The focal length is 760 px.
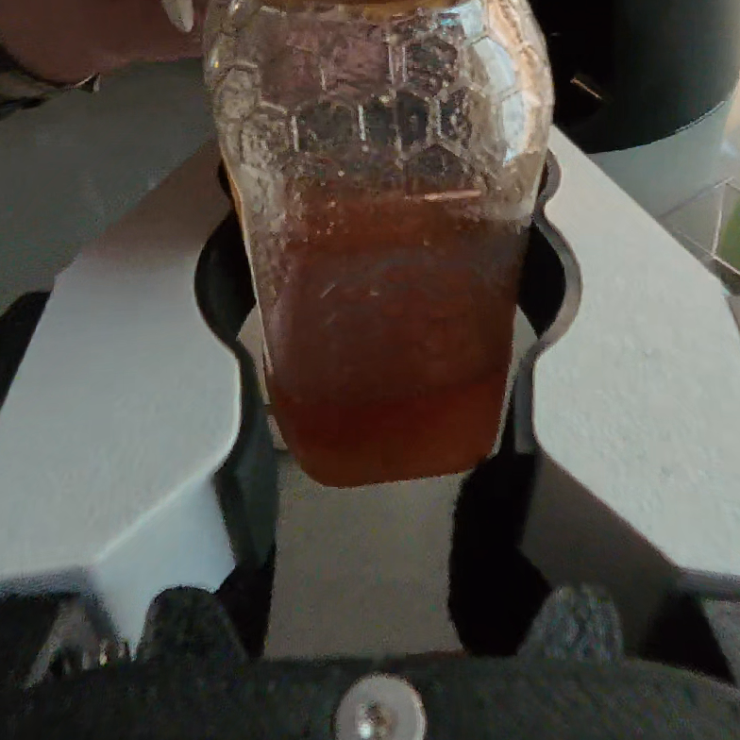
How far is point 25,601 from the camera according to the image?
6.7 cm

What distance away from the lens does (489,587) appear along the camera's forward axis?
0.296 metres

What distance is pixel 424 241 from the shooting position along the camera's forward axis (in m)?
0.093

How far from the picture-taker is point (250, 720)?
2.21 inches

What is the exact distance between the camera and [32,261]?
0.462m

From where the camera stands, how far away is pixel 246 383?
0.268 feet
